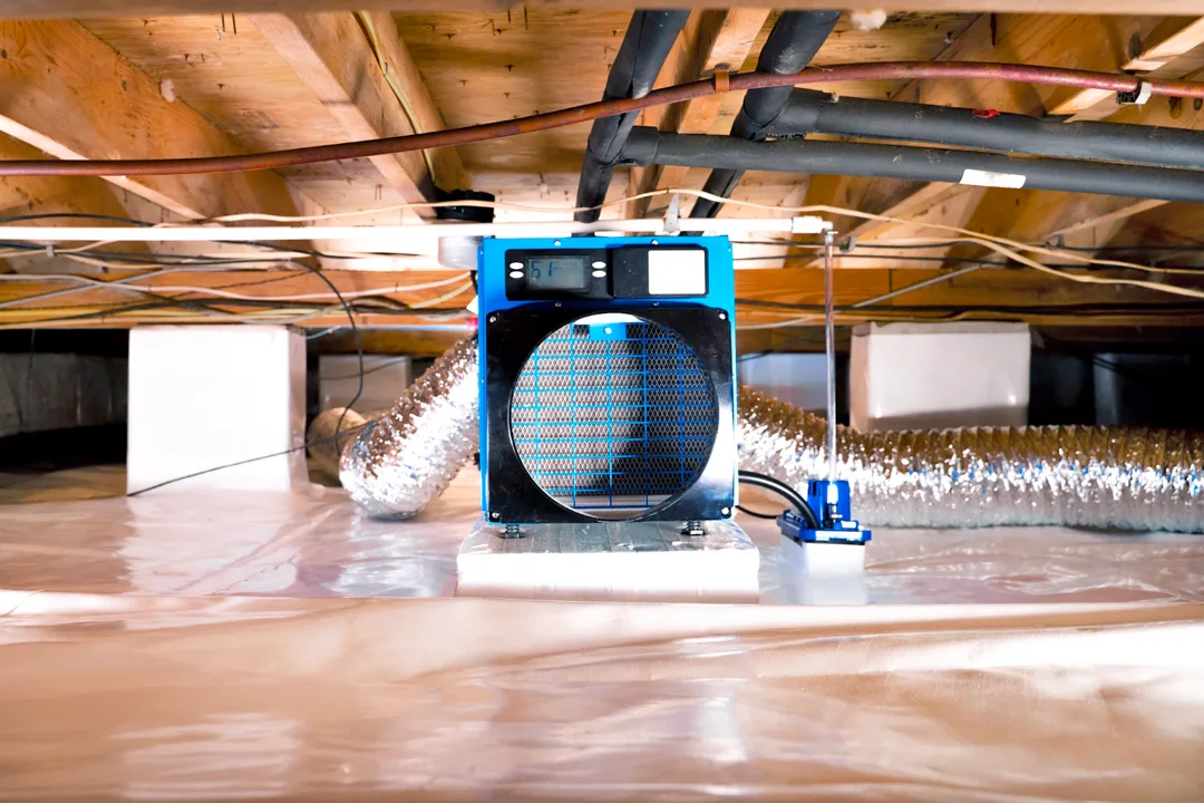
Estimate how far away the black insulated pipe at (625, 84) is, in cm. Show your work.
Opposite edges: (667, 9), (574, 219)
True span ≈ 25.5 cm
Span in the image = sqrt((667 - 574)^2 + (219 - 9)^2) = 230 px
Focal length ≈ 760 px
Depth = focal length * true span / span in the image = 760 * 25.5 / 230 = 84.3 cm
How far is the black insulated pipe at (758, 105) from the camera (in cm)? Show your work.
Opposite edges: (817, 10), (690, 215)
True span ≈ 24.7 cm
Span in the image = sqrt((817 - 690)^2 + (215 - 10)^2) = 241 px
Depth = focal length * true span / span in the image = 760 * 24.7 / 241 = 77.9 cm
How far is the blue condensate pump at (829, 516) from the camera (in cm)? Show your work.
Opposite edges: (781, 530), (870, 530)
True span ≈ 14.2 cm
Span in the image = 870 - 781 = 89 px
Depth = focal length * true span / span in the image = 760 * 14.2 / 89 = 121.3 cm
